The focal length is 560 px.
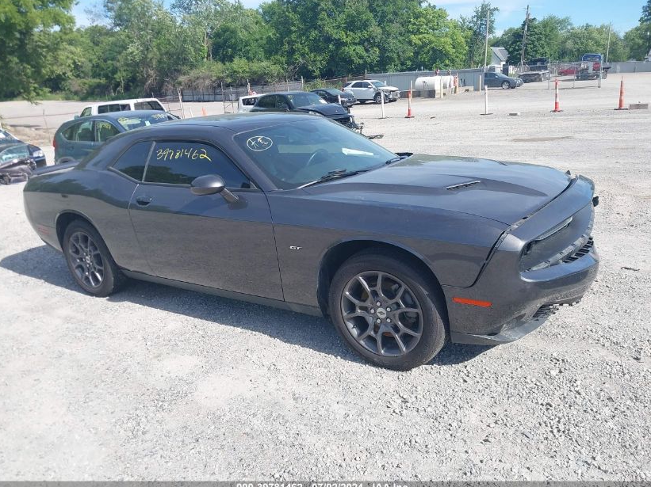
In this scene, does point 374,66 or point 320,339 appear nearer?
point 320,339

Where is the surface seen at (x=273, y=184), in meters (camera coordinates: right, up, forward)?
(-0.37, 0.43, 4.02)

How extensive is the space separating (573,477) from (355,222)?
1.82 m

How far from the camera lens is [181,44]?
7140 cm

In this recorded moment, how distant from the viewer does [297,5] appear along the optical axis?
209 feet

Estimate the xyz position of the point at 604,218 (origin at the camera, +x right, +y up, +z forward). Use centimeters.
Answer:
(338, 31, 674)

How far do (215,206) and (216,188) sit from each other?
0.96 feet

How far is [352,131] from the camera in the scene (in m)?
5.25

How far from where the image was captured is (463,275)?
10.4ft

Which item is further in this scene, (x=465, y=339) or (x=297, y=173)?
(x=297, y=173)

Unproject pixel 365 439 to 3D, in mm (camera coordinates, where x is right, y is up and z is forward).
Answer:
(213, -1058, 2994)

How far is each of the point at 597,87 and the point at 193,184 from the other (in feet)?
131

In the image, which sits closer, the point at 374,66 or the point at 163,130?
the point at 163,130

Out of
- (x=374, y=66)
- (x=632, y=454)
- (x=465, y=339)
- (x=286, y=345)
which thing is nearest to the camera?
(x=632, y=454)

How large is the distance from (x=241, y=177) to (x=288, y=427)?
1856mm

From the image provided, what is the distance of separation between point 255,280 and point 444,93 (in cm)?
4288

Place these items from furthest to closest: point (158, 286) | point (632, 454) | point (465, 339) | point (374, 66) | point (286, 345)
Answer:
point (374, 66), point (158, 286), point (286, 345), point (465, 339), point (632, 454)

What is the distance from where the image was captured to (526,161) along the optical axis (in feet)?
35.6

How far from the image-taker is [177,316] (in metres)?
4.87

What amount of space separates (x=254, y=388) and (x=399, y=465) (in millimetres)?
1186

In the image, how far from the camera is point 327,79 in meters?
58.0

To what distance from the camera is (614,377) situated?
10.9ft

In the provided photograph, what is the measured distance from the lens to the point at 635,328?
12.7 feet
